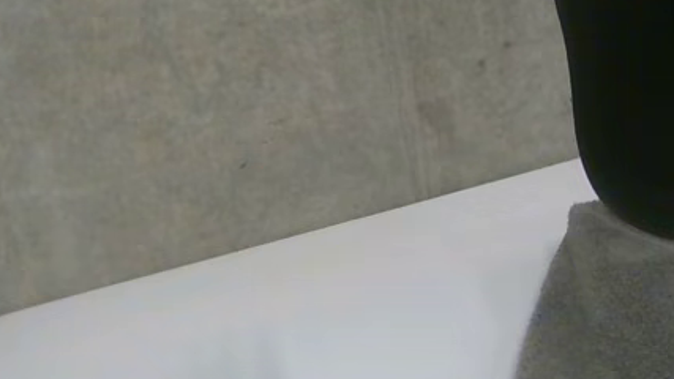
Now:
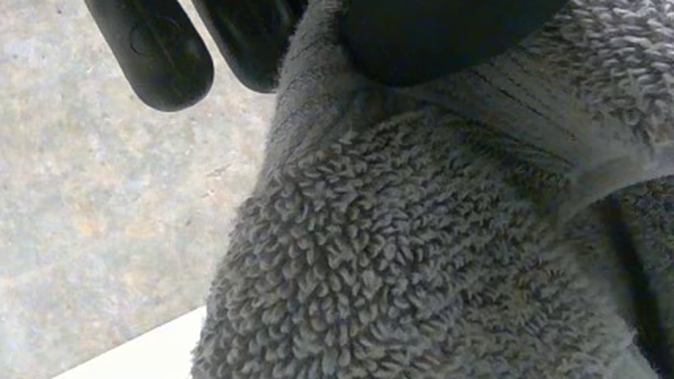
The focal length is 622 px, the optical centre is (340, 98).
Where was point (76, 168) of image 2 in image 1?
[144, 94]
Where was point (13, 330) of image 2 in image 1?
[63, 238]
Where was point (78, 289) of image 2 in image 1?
[128, 211]
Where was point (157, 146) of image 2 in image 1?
[224, 85]
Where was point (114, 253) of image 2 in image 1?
[167, 182]
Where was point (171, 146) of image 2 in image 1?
[238, 87]
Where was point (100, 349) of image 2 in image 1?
[141, 271]
